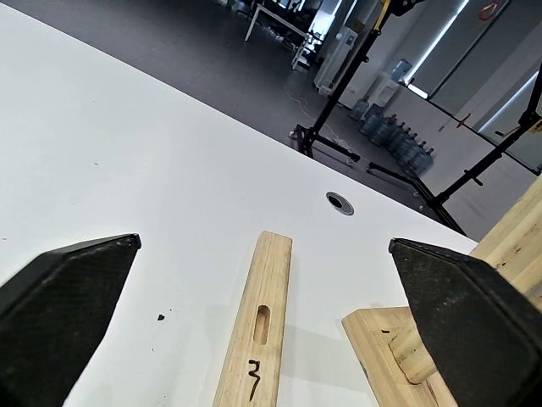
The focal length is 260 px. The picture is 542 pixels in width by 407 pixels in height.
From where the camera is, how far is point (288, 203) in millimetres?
374

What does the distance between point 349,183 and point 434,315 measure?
49.2 centimetres

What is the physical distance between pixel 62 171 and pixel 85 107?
4.97 inches

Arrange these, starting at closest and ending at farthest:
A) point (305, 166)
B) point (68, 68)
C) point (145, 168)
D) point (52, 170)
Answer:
point (52, 170), point (145, 168), point (68, 68), point (305, 166)

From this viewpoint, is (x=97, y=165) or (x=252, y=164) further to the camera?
(x=252, y=164)

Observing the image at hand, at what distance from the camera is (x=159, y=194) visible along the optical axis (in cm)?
26.5

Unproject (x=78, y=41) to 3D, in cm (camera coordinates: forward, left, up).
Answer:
(41.6, 31.4, 29.4)

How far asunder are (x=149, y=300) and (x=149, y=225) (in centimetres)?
7.4

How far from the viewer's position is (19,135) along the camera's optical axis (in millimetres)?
236

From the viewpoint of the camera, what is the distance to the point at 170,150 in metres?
0.328

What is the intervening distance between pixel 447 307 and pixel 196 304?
0.175m

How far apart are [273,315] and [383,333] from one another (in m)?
0.110

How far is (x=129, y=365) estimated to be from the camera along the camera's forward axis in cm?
15.6

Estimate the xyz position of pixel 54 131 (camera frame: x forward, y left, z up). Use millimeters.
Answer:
(260, 219, 92)

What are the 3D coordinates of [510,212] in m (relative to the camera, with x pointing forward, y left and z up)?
(0.171, -0.160, 0.007)

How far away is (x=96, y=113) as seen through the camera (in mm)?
310

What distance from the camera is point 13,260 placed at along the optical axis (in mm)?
166

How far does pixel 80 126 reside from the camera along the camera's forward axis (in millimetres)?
282

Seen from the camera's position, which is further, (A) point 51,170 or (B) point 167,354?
(A) point 51,170

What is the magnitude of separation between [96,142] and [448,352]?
13.18 inches

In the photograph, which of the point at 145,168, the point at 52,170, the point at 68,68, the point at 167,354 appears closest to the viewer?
the point at 167,354

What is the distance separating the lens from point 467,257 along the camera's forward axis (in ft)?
0.231

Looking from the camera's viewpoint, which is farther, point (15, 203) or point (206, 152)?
point (206, 152)
